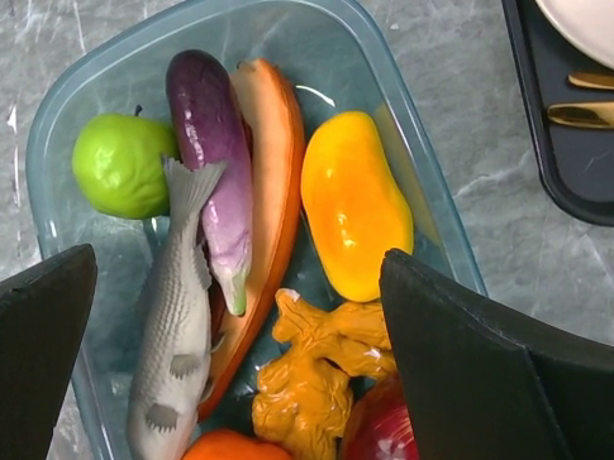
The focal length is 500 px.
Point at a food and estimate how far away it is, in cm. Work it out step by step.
Pixel: (358, 212)
Endpoints: (309, 223), (400, 191)
Apparent size = sqrt((400 - 309)**2 + (223 - 191)**2) = 96 px
True size ~ 5.8 cm
Distance = focal length * true size / apparent size = 500 * 5.8 / 96 = 30.2 cm
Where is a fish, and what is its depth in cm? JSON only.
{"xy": [170, 386], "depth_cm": 30.1}
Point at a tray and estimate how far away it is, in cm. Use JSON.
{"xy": [591, 171], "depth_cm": 30.5}
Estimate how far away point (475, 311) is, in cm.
9.3
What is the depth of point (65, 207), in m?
0.411
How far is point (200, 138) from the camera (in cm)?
31.1
